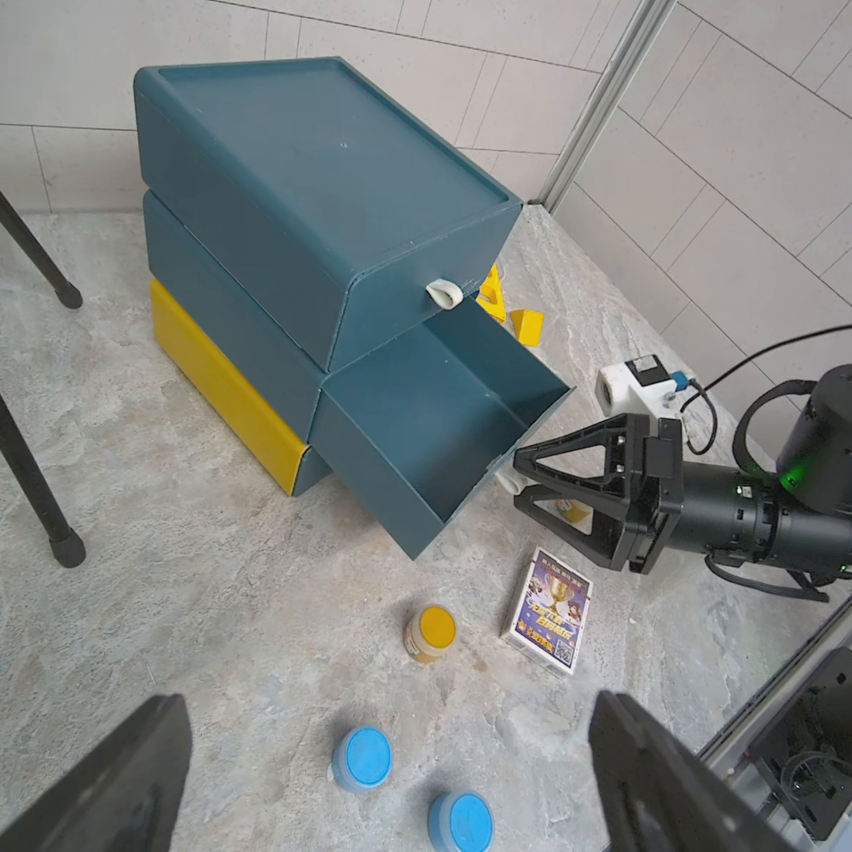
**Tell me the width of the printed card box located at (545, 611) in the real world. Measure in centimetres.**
6.3

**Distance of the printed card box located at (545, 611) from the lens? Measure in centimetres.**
42.2

